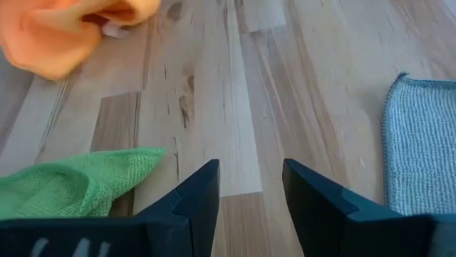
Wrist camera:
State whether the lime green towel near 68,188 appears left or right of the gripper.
left

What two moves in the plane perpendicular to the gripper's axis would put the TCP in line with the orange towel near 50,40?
left 18.5 cm and up 5.9 cm

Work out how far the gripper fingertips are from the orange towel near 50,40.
23.9 cm

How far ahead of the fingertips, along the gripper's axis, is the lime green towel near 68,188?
3.0 cm

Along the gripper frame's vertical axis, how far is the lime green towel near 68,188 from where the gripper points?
down 3.2 cm

